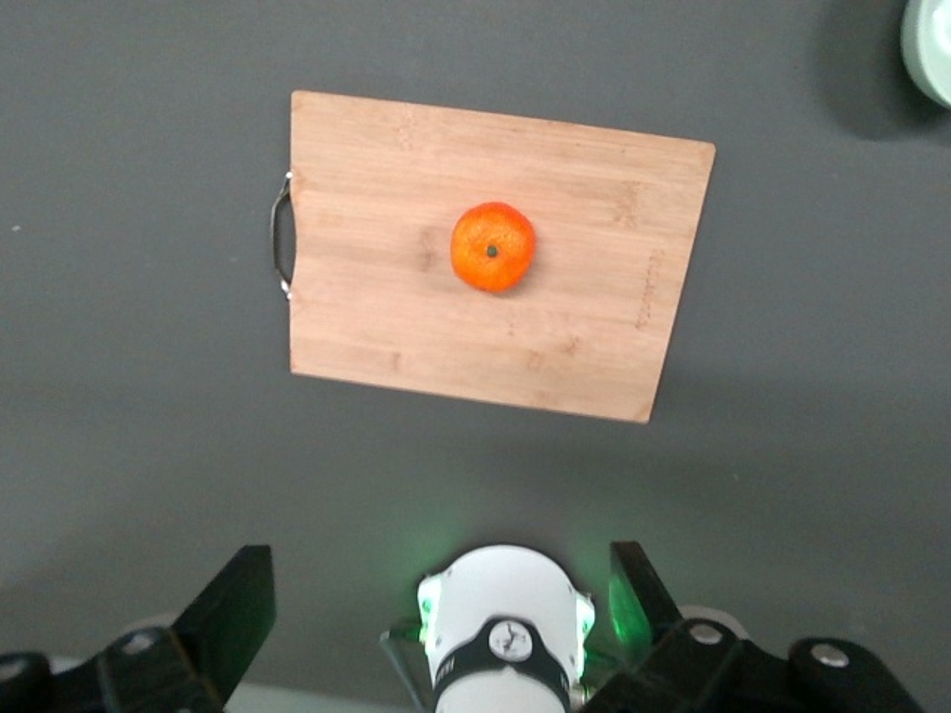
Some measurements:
* **the orange z-depth:** 42 centimetres.
* **tool-frame up/down offset to the orange:** Up: 13 centimetres.
* **Up or down in image to aim the gripper at the cutting board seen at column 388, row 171:** Up.
* **the orange side relative to gripper (left/right):** Right.
* **the cutting board forward separation from the fingertips along the tool axis:** 31 centimetres.
